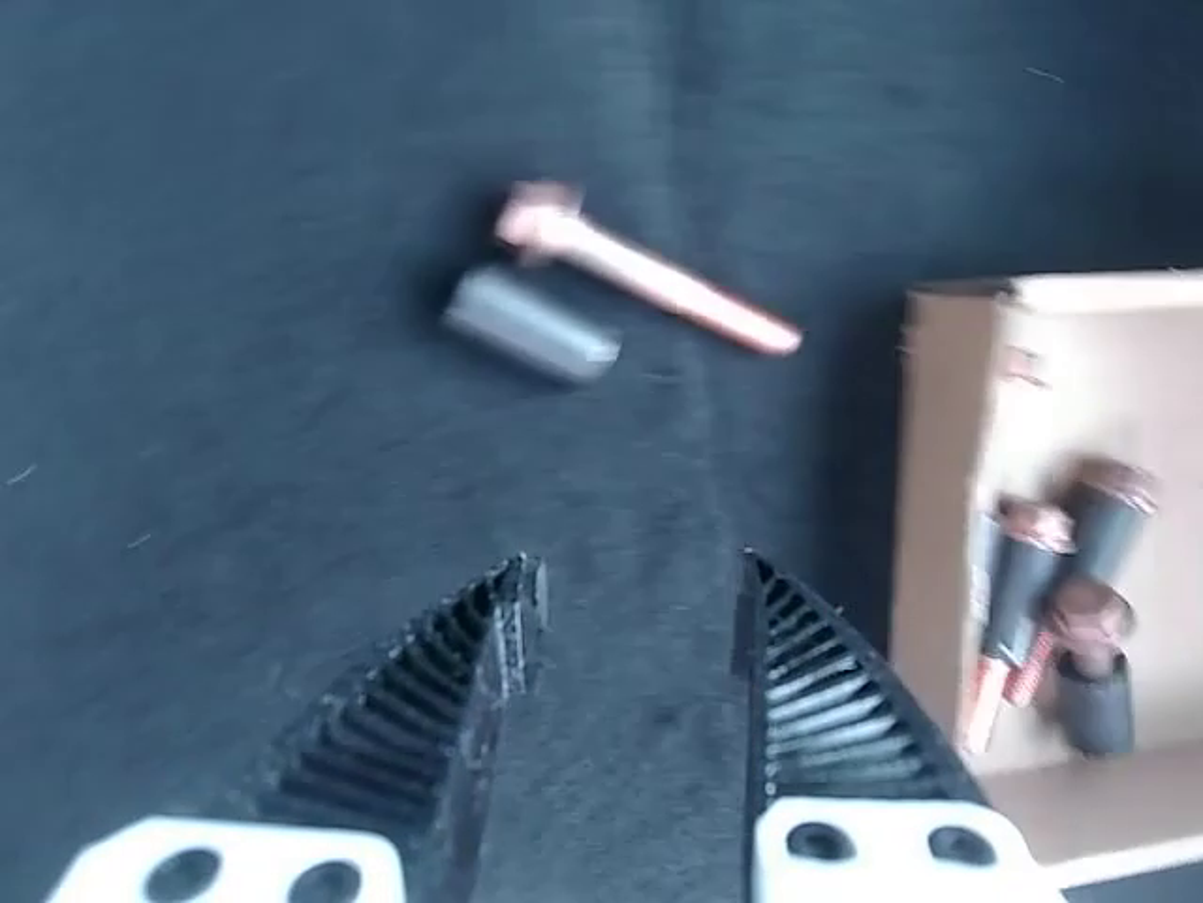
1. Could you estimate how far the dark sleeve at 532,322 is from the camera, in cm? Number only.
19.5
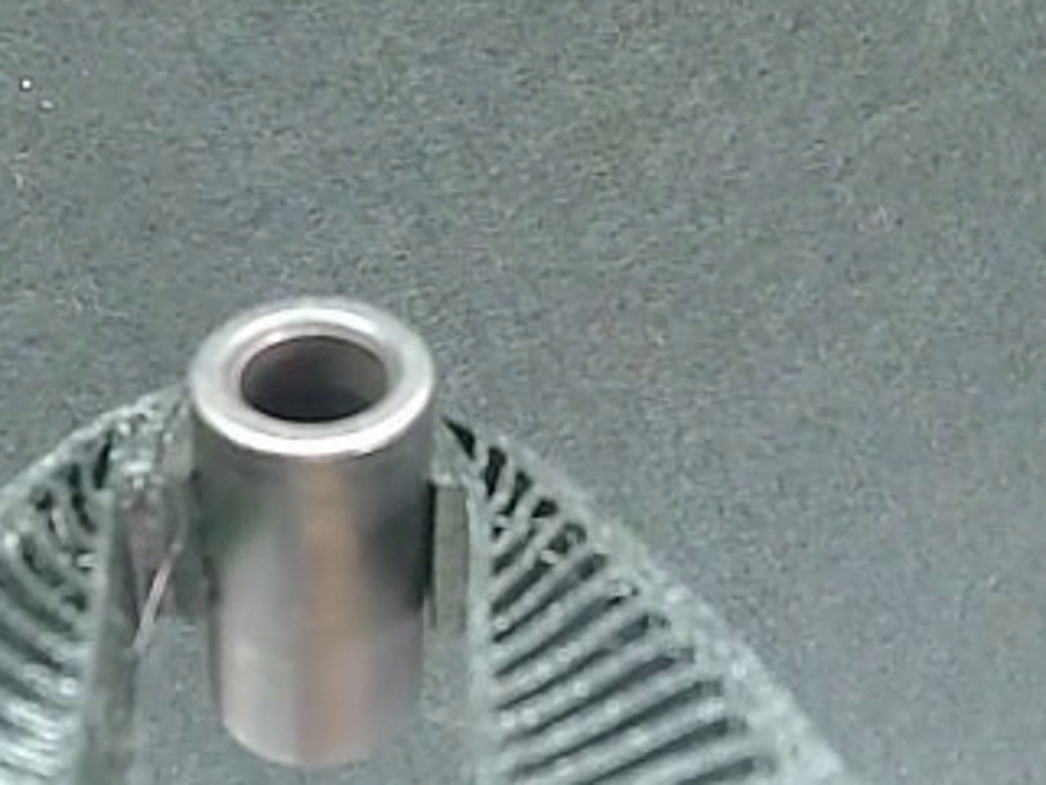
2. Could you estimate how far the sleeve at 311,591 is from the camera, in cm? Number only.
11.9
